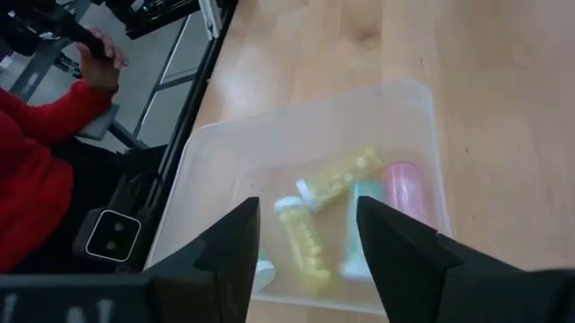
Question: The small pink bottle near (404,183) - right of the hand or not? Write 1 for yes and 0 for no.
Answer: 1

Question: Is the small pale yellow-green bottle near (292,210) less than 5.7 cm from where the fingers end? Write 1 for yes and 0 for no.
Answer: 0

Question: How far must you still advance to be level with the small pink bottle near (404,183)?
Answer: Roughly 89 mm ahead of the tips.

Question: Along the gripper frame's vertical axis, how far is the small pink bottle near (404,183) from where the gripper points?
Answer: The up/down move of the end effector in its own frame that lines it up with the small pink bottle near (404,183) is 29 mm down.

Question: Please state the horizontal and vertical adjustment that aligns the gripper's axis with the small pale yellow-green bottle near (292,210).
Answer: Shift 8 mm to the left and 56 mm down.

